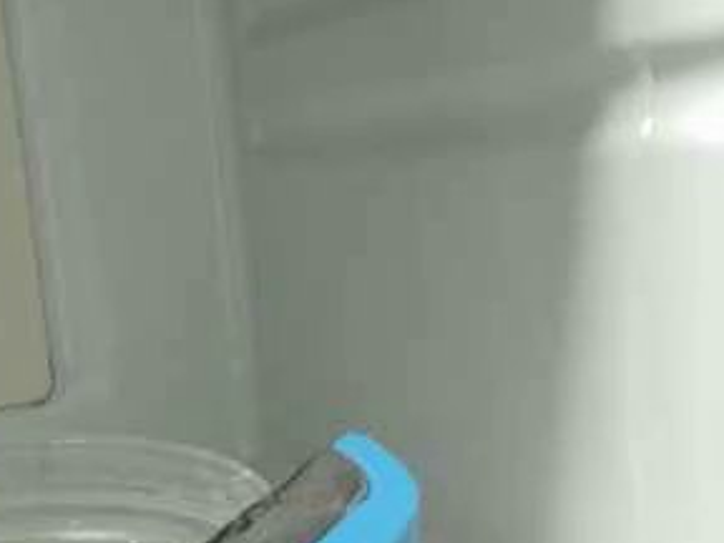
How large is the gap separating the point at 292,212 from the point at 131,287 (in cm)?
7.1

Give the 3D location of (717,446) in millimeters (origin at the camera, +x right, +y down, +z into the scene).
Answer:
(77, 38, 246)

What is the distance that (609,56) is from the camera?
0.873ft

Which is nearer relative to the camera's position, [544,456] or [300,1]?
[544,456]

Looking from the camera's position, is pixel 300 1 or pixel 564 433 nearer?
pixel 564 433

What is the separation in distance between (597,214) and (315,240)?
150 mm

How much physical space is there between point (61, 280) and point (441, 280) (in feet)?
0.519

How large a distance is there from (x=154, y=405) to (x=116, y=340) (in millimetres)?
31

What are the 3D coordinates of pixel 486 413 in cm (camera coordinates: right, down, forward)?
(3.6, 4.1, 32.4)

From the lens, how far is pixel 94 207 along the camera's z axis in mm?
424

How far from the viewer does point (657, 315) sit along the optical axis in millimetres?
259

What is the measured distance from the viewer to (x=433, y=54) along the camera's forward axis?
0.331 metres

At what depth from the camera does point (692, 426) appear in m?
0.252

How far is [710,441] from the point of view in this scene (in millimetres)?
248

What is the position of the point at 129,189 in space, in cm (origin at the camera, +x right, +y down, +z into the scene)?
(-8.8, -3.1, 43.0)

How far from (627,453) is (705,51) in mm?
95

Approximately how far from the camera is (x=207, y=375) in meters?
0.450

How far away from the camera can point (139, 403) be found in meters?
0.437

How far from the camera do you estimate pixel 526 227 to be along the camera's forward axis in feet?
0.983

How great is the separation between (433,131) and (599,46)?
0.074 metres

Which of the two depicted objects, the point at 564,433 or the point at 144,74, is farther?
the point at 144,74
